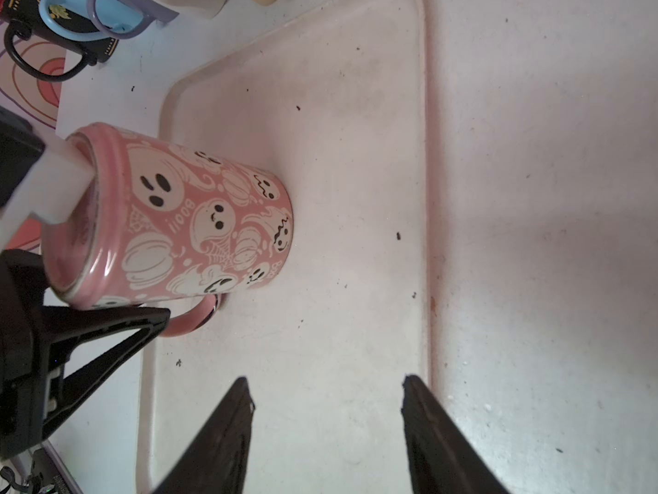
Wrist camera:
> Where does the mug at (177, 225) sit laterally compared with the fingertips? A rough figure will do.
7 cm left
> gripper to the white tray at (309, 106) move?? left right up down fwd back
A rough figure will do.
1 cm left, then 5 cm up, then 17 cm forward
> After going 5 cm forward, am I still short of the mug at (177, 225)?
yes
